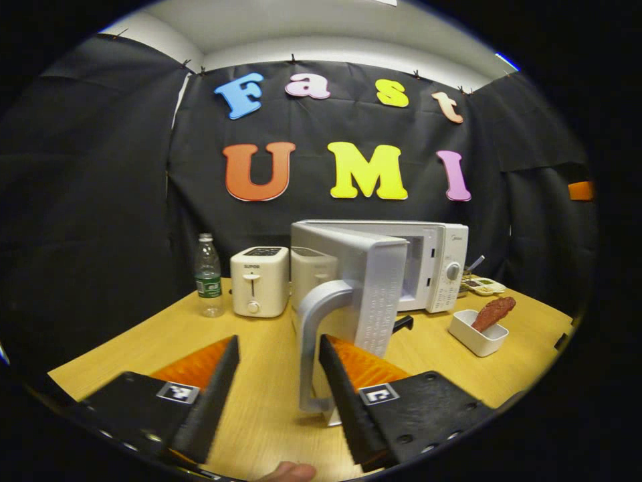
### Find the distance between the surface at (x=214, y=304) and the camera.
about 39.8 cm

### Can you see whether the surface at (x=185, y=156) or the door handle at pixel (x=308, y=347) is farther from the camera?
the surface at (x=185, y=156)

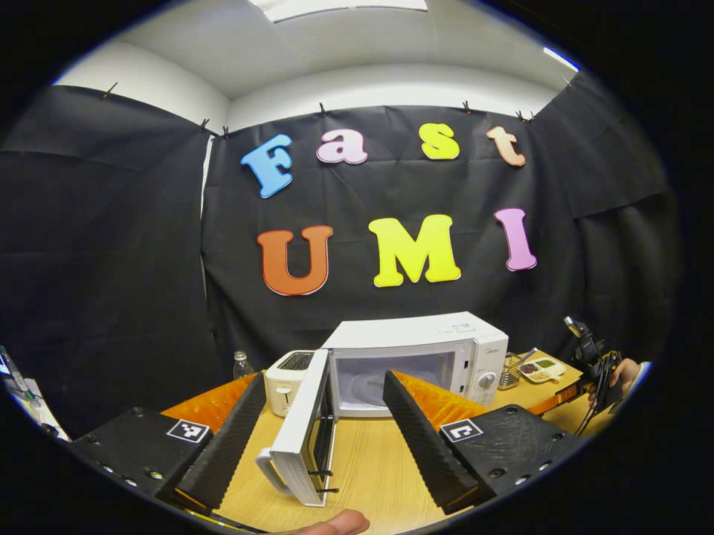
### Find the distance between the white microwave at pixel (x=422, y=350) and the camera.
about 42.9 cm

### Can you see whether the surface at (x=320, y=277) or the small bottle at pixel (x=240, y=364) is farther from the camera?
the surface at (x=320, y=277)

